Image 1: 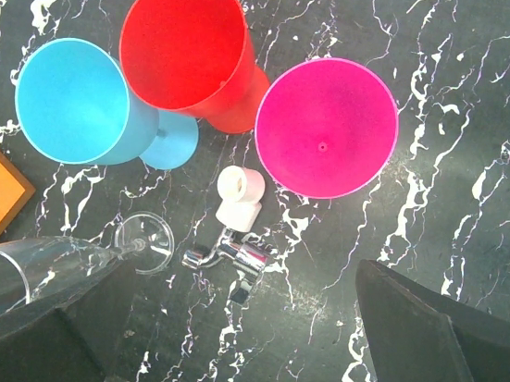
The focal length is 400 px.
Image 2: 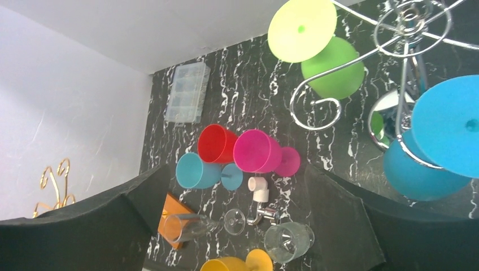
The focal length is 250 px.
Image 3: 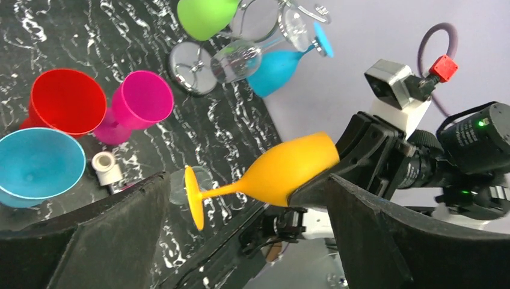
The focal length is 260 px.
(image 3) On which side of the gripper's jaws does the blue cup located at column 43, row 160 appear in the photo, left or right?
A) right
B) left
B)
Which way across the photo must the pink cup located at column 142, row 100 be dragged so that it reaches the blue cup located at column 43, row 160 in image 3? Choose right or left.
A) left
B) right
A)
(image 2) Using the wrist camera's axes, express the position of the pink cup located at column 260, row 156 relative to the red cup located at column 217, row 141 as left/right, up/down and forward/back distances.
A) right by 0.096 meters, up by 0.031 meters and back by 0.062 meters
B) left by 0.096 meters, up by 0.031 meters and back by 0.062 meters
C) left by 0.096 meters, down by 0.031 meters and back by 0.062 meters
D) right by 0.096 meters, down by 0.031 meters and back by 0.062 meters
D)
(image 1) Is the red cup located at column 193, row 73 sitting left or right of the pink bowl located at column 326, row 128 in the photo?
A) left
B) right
A)
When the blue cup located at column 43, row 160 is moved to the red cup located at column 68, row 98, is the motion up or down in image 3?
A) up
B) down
A)
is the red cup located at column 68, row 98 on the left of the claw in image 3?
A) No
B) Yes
B)
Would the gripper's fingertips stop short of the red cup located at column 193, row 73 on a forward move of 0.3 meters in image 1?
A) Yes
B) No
B)
